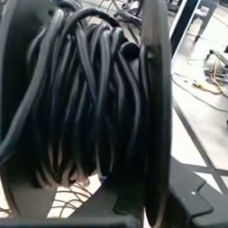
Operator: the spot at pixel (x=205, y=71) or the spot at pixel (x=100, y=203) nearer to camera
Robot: spot at pixel (x=100, y=203)
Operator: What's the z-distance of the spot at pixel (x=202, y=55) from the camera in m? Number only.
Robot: 4.19
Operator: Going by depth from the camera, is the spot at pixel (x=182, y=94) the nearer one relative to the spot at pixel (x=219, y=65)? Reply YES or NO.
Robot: YES
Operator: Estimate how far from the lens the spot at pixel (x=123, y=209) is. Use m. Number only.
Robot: 0.06
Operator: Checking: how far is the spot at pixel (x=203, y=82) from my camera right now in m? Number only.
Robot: 3.42
